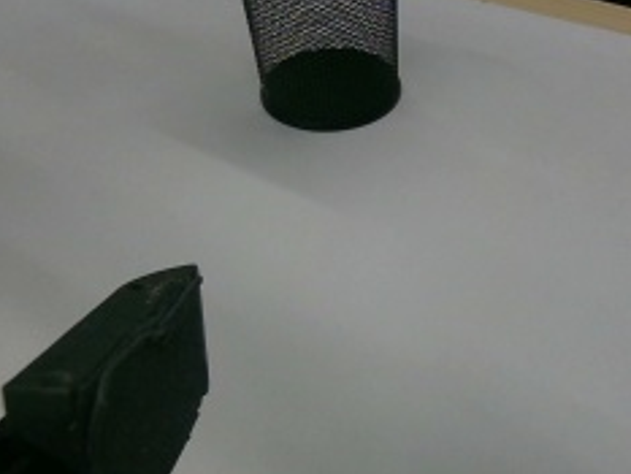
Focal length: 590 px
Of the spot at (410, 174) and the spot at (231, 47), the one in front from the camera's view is the spot at (410, 174).
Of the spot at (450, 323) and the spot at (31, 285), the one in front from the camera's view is the spot at (450, 323).
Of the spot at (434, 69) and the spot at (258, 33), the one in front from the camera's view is the spot at (258, 33).
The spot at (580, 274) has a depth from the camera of 24.1 centimeters.
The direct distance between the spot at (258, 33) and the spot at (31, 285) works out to 16.1 centimeters.
